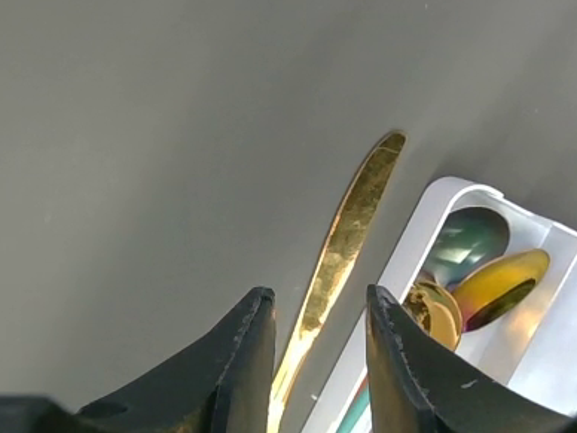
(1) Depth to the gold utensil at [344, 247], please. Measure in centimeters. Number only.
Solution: 31.5
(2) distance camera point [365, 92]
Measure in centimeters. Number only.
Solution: 30.1
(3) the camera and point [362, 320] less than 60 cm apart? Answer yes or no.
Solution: yes
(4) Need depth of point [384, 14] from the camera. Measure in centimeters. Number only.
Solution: 29.4
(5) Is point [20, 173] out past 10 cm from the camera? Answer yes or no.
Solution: yes
